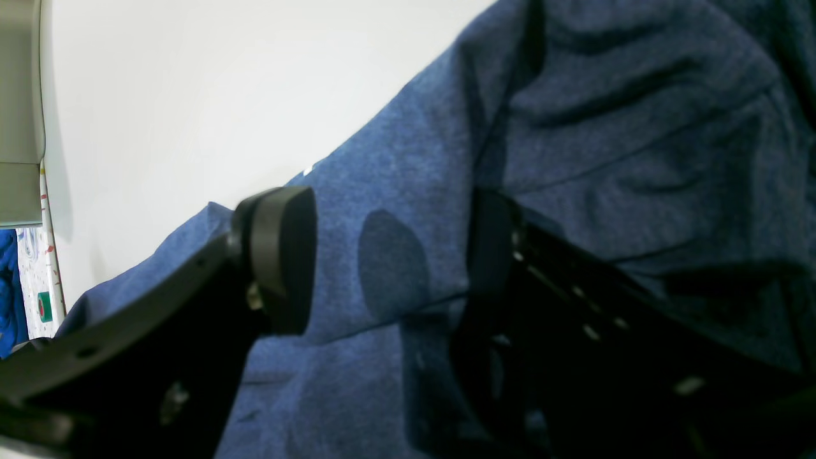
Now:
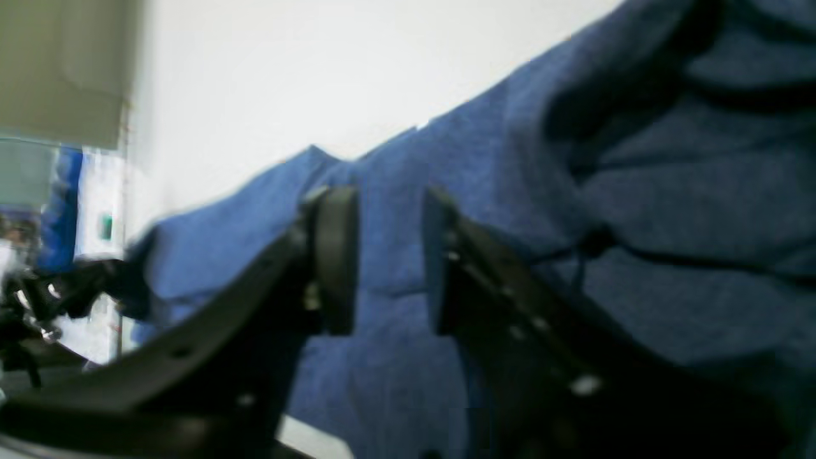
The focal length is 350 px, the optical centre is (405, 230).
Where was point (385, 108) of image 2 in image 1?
[278, 146]
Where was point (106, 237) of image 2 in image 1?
[49, 318]
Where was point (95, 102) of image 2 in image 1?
[5, 180]
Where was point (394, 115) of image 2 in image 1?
[288, 153]
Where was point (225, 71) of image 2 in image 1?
[128, 126]
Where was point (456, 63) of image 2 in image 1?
[333, 93]
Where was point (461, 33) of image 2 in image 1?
[331, 62]
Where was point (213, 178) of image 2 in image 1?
[136, 240]
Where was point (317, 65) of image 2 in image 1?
[210, 111]
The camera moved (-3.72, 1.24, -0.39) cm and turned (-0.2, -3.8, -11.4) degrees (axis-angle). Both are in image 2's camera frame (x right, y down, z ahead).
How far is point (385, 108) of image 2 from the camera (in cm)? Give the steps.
Match in image 1: (278, 146)
Lens distortion: small
With the camera's turn undone = (278, 146) rotated by (0.2, 3.8, 11.4) degrees = (322, 126)
Disparity in x = 322 - 385 = -63 px
Pixels from centre = 322 - 405 = -83 px
Depth = (focal length * move right - pixels from centre * move ahead) / disparity = (350 * (-3.72) - (-83) * (-0.39)) / (-63) = (-1302 - 32.37) / (-63) = -1334.37 / (-63) = 21.2 cm
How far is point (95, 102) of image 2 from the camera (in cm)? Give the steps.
Match in image 1: (5, 180)
Lens distortion: too large to triangulate
Estimated depth ~ 50.7 cm
